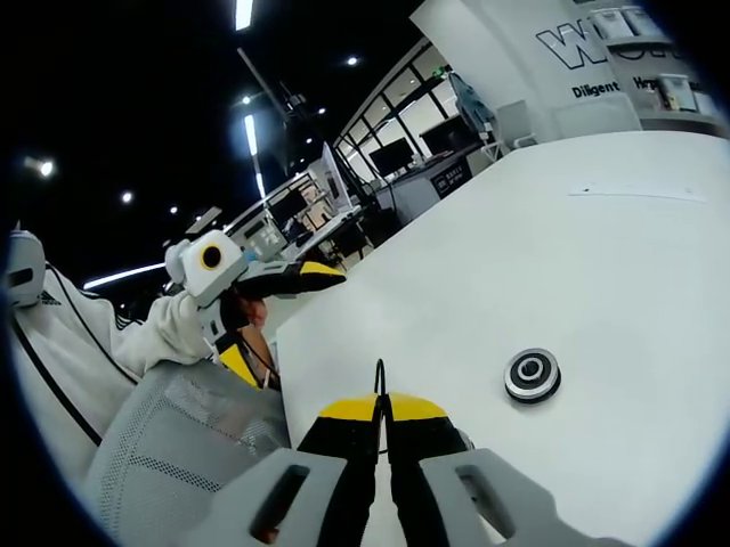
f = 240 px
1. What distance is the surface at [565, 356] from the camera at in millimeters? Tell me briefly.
The depth is 140 millimetres.
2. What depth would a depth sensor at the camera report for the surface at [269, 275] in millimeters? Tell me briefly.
The depth is 242 millimetres.
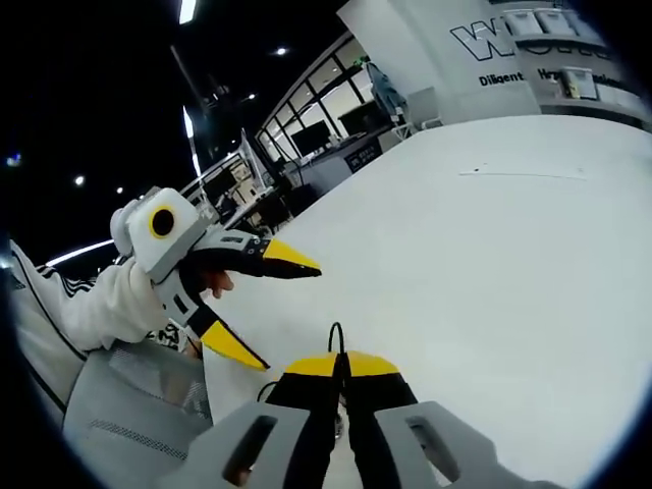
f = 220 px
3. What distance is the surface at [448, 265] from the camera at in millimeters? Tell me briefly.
The depth is 208 millimetres.
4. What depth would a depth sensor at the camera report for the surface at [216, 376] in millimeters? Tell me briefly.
The depth is 243 millimetres.
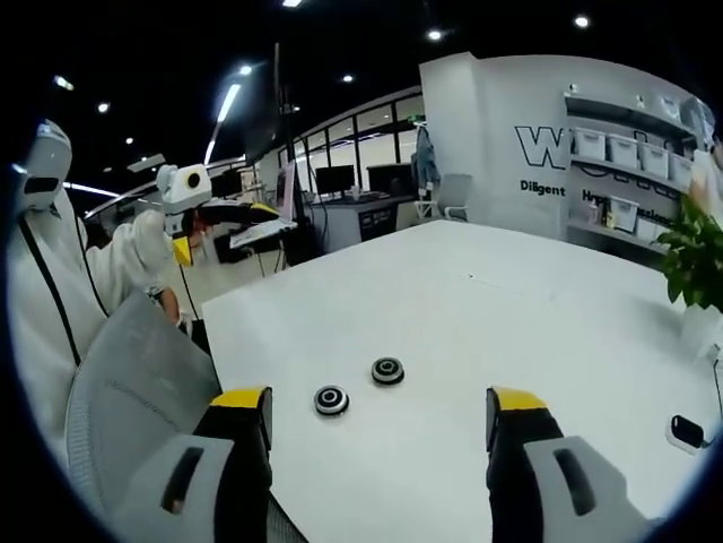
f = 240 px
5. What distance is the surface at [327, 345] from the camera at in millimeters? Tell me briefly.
The depth is 386 millimetres.
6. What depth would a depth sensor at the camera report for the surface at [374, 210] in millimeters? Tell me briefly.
The depth is 2374 millimetres.
